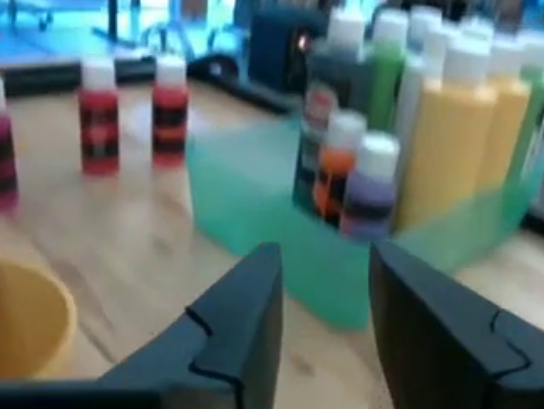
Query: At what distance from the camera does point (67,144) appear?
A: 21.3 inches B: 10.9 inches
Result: A
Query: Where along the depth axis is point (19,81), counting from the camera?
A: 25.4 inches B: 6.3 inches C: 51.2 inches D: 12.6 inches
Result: A
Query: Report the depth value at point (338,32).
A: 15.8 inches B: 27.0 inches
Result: A
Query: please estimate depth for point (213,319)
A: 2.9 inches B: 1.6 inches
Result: A
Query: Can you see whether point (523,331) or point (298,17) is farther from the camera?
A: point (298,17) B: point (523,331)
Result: A
